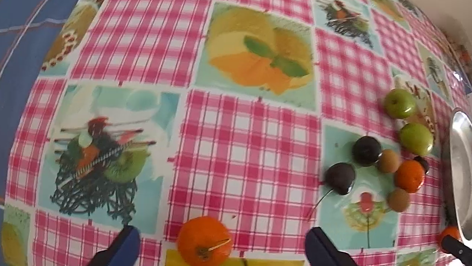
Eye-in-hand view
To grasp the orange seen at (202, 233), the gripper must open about 3.6 cm.
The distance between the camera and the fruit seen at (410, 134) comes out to 17.7 cm.
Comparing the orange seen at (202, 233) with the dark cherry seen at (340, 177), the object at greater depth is the dark cherry.
